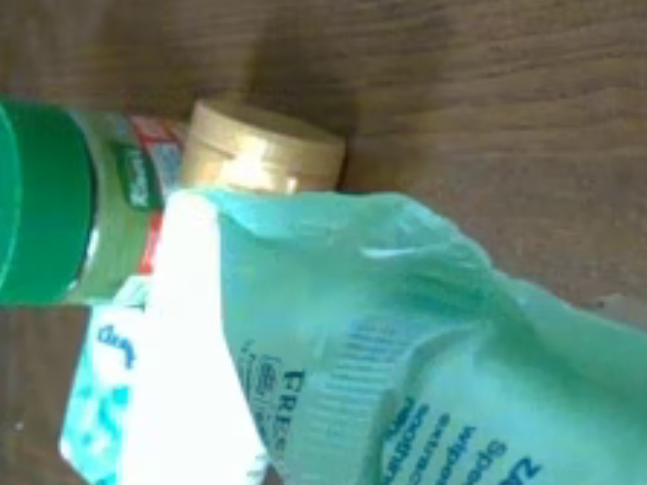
Q1. Is the spot at pixel (535, 62) at a shallower depth than the spot at pixel (30, 451)?
A: No
B: Yes
A1. B

Q2. Is the spot at pixel (500, 410) at a shallower depth than the spot at pixel (192, 222)?
A: Yes
B: No
A2. A

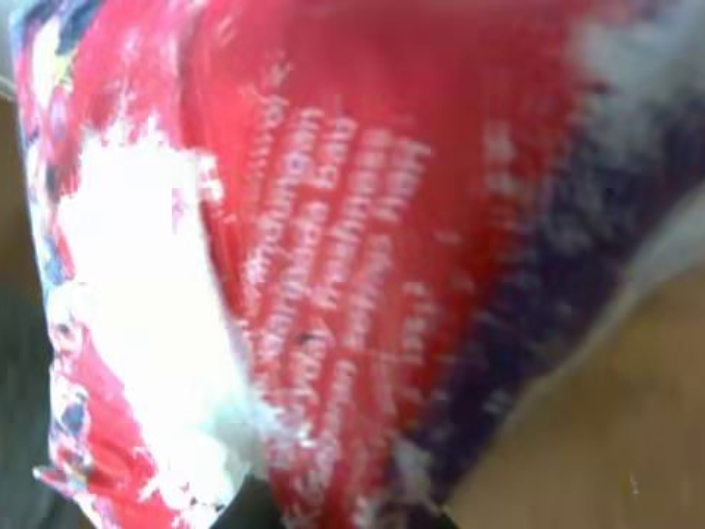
Q3. Is the spot at pixel (11, 307) at a shallower depth than the spot at pixel (619, 328)?
A: Yes
B: No
A3. B

Q4. Is the spot at pixel (567, 406) at a shallower depth than the spot at pixel (9, 422)?
A: Yes
B: No
A4. A

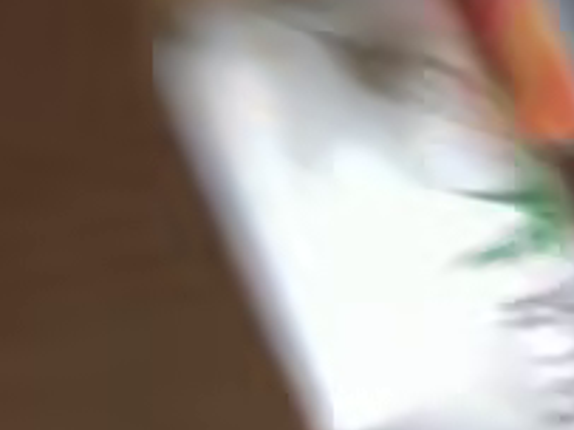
Q5. Is the spot at pixel (26, 363) at a shallower depth than the spot at pixel (470, 52)?
A: No
B: Yes
A5. A

Q6. Is the spot at pixel (173, 355) at a shallower depth than the spot at pixel (349, 26)?
A: No
B: Yes
A6. A

